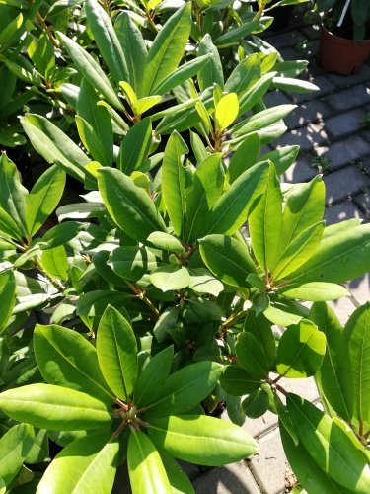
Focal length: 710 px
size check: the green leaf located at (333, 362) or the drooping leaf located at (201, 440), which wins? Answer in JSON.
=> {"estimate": "green leaf"}
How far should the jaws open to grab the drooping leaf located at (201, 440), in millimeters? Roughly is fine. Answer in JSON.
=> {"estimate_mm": 42}
